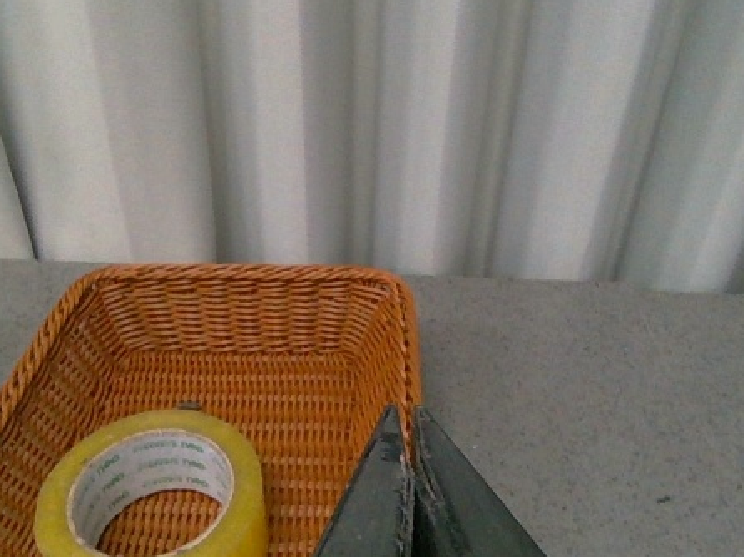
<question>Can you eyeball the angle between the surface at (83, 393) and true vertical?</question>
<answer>29°</answer>
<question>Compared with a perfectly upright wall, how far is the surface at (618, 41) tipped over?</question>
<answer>2°</answer>
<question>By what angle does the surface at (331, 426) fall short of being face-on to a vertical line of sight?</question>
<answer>6°</answer>
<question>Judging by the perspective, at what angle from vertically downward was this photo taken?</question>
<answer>58°</answer>
